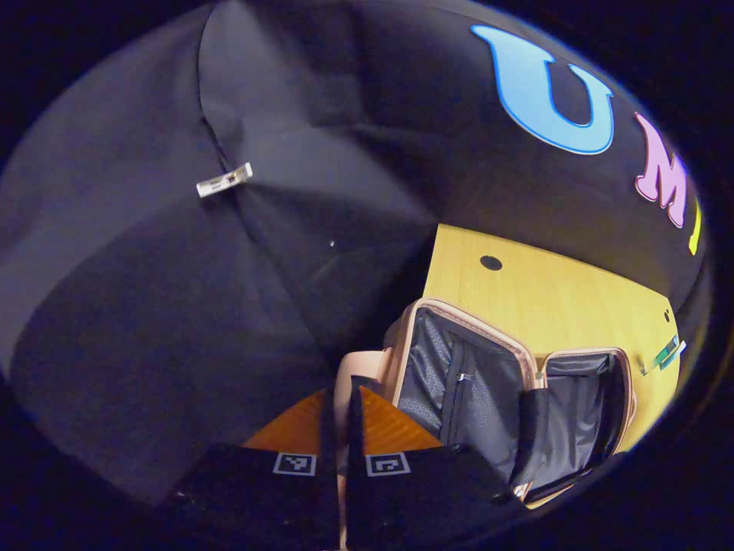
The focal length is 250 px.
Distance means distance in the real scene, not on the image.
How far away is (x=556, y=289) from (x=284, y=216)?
0.628m

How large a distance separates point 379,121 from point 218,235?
380mm

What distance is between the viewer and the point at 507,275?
0.480 m

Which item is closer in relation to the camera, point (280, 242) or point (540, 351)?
point (540, 351)

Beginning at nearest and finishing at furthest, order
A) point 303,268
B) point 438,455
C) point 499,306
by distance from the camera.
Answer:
point 438,455 → point 499,306 → point 303,268

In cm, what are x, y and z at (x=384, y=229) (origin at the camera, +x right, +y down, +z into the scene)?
(4.3, -12.4, 57.8)

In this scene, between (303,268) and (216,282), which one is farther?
(303,268)

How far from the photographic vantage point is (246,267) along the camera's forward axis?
41.2 centimetres

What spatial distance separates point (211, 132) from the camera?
0.295m

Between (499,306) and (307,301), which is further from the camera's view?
(307,301)

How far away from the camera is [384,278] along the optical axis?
24.55 inches

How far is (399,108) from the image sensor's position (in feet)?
1.176

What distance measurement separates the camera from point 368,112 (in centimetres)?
37.8

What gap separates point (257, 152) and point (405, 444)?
48.6cm

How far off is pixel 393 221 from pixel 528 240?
1.179ft

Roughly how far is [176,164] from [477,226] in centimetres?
63.1

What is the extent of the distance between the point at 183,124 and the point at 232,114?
0.099 meters

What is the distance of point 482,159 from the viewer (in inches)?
15.69

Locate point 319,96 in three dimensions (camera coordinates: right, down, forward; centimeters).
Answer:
(-8.1, -39.5, 34.9)

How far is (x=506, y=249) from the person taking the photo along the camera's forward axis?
541 millimetres

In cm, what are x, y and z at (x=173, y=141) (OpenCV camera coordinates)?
(-28.5, -23.5, 23.0)

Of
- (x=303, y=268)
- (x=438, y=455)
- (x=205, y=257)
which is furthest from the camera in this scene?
(x=303, y=268)

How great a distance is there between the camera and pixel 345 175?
0.474 metres
